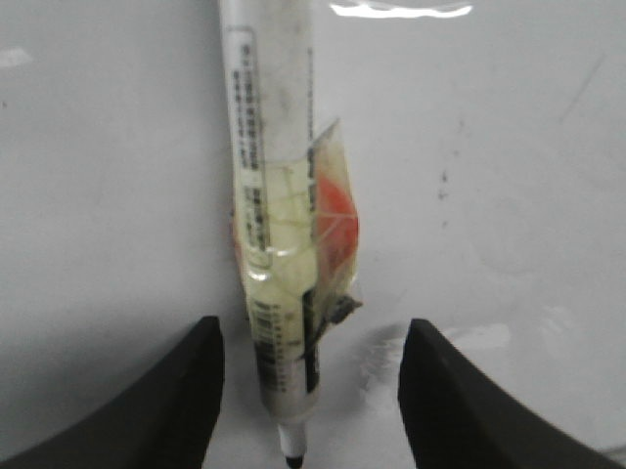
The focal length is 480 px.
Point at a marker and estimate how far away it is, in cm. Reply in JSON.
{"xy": [266, 34], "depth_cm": 8.1}
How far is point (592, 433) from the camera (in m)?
0.164
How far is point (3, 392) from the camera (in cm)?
13.1
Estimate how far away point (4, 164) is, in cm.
10.7
